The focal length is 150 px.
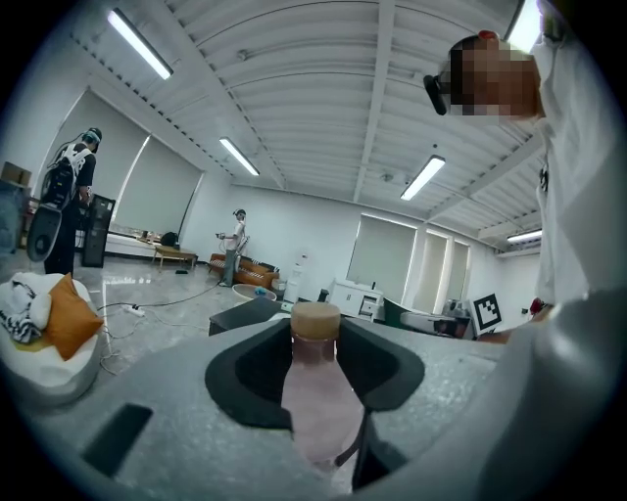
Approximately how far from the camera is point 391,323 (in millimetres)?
2762

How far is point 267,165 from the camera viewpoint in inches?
111.88

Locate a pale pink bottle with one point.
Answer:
[317,395]

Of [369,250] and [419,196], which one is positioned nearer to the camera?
[419,196]

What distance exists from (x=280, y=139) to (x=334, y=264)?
2.885 meters

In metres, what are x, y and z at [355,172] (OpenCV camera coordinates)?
(0.786, -1.461, 2.662)

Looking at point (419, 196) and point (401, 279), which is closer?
point (419, 196)

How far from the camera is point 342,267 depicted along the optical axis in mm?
3533

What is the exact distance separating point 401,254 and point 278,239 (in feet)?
10.576

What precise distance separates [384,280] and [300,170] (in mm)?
3309

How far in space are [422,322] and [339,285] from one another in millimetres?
2844

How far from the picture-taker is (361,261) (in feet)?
11.661

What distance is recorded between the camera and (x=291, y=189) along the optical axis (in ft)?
12.418

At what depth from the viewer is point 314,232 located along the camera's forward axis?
3.754 meters

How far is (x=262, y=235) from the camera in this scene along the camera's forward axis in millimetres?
3956

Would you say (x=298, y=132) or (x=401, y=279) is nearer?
(x=298, y=132)

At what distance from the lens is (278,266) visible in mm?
3776

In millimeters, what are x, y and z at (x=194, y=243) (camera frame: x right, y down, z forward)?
(-3487, -116, 3597)
